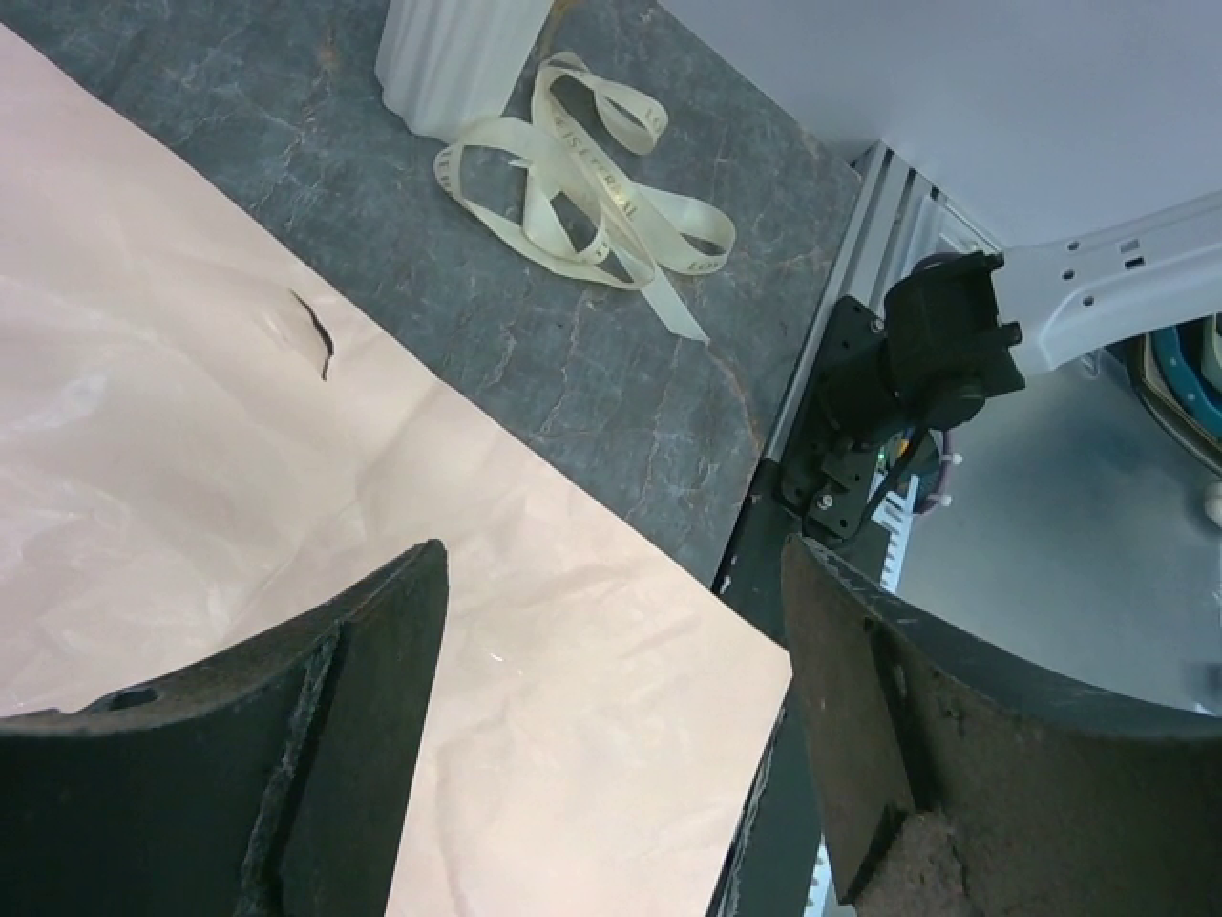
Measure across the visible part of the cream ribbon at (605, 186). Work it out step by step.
Actual span ≈ 19.2 cm
Endpoints: (484, 120), (727, 253)
Span in the image = √((727 - 484)² + (253 - 120)²) = 277 px
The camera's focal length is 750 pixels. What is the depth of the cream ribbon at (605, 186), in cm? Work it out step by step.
Distance = focal length · actual span / span in the image = 750 · 19.2 / 277 = 52.0 cm
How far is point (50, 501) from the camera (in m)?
0.31
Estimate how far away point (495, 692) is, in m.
0.38
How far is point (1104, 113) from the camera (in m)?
0.62
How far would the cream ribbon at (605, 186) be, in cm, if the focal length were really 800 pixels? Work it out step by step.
Distance = focal length · actual span / span in the image = 800 · 19.2 / 277 = 55.5 cm
